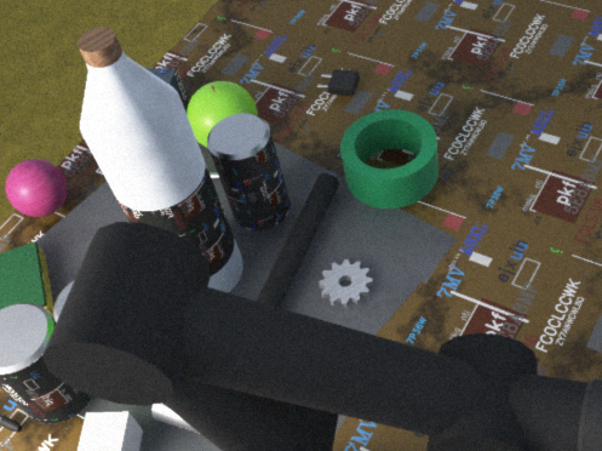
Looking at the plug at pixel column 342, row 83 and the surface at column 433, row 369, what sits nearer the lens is the surface at column 433, row 369.
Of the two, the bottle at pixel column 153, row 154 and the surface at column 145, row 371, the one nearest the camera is the surface at column 145, row 371.
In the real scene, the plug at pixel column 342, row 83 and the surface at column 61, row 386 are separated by 497 mm, point to point.
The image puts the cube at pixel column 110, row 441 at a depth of 729 mm.
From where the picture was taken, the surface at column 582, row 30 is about 1026 mm away.
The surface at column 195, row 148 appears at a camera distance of 737 mm.
